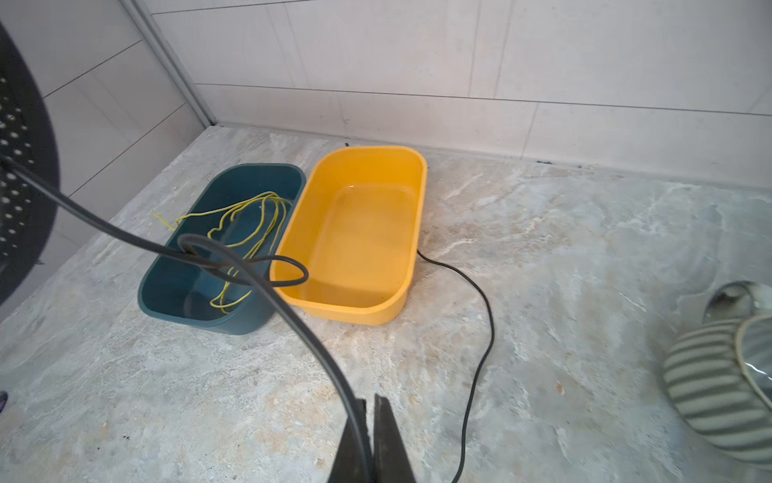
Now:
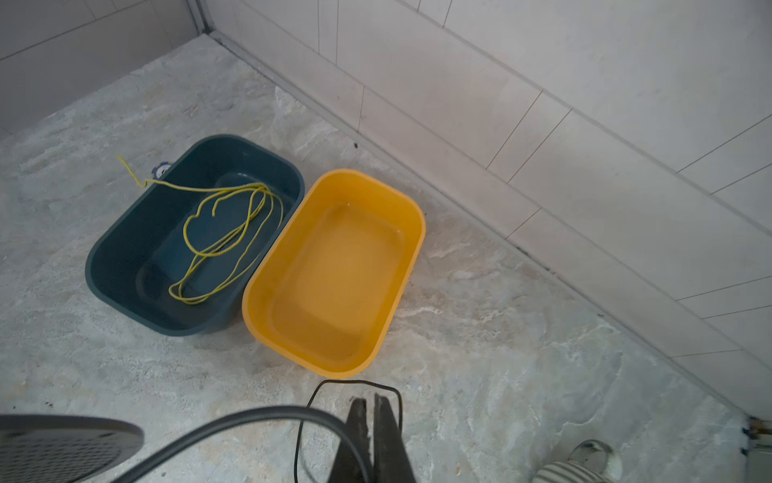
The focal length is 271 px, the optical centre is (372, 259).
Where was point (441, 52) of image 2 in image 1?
[383, 16]
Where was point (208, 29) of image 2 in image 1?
[212, 123]
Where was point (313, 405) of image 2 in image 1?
[368, 367]
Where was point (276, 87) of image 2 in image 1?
[271, 134]
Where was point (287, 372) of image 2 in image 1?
[334, 344]
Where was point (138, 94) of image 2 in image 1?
[168, 182]
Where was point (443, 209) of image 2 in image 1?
[444, 157]
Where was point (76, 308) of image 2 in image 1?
[141, 349]
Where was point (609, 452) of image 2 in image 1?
[750, 286]
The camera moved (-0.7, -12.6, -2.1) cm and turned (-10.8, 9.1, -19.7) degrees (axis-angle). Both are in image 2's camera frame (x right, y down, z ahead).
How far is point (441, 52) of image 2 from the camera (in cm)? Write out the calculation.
Same point in image 1: (383, 16)
Lens distortion: small, but non-square pixels can throw off triangulation
Depth by eye: about 34.6 cm
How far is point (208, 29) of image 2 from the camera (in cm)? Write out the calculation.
Same point in image 1: (212, 123)
Lens distortion: small, but non-square pixels can throw off triangulation
Depth by eye: about 57.1 cm
